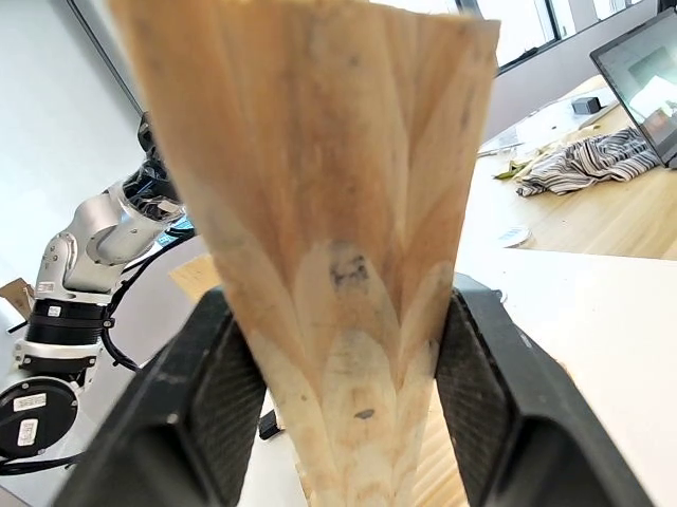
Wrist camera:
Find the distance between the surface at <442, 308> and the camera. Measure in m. 0.067
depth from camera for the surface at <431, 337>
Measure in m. 0.070
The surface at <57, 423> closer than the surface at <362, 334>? no
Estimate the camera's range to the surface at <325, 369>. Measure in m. 0.067
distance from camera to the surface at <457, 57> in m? 0.048
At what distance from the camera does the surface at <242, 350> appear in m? 0.064
